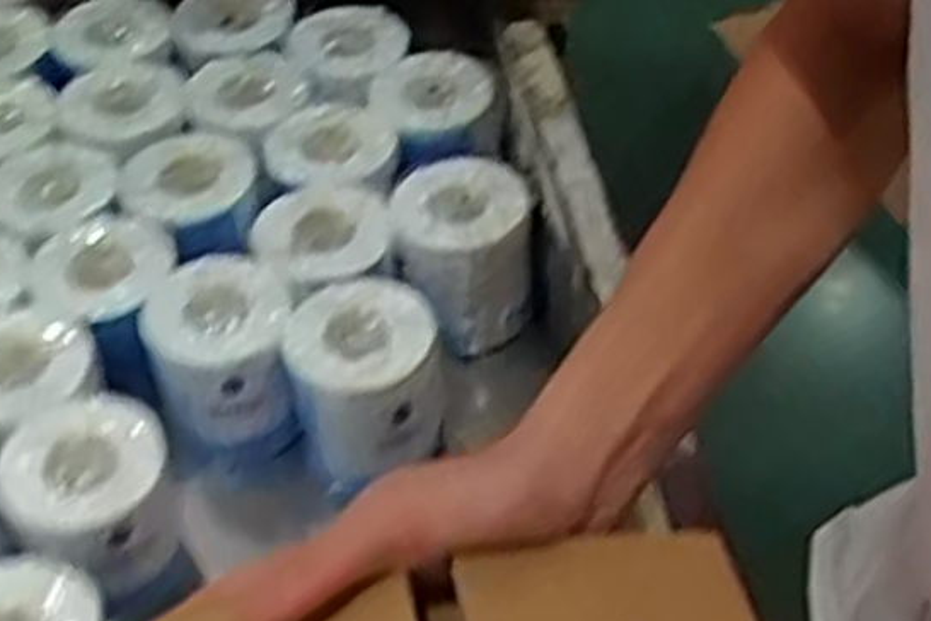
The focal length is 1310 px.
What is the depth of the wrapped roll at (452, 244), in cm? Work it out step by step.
Edge pixels: (460, 156), (460, 357)
Physical size ≈ 14.4 cm
Size in pixels = 357 - 156 = 201 px
Distance from the camera = focal length × physical size / size in pixels = 1310 × 14.4 / 201 = 93.9 cm
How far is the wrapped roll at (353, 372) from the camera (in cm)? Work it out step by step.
Edge pixels: (359, 278), (359, 488)
Physical size ≈ 13.8 cm
Size in pixels = 488 - 278 = 210 px
Distance from the camera = focal length × physical size / size in pixels = 1310 × 13.8 / 210 = 86.1 cm
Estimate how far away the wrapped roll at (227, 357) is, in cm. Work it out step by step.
Edge pixels: (216, 253), (216, 452)
Physical size ≈ 13.4 cm
Size in pixels = 452 - 253 = 199 px
Distance from the camera = focal length × physical size / size in pixels = 1310 × 13.4 / 199 = 88.2 cm
